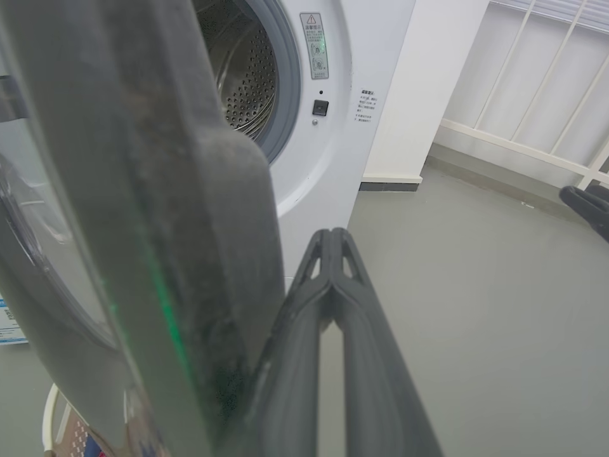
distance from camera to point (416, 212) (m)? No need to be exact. 1.24m
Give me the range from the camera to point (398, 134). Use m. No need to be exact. 1.19m
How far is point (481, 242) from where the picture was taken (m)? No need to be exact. 1.14m
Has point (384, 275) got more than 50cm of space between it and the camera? yes
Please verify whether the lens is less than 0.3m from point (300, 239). no
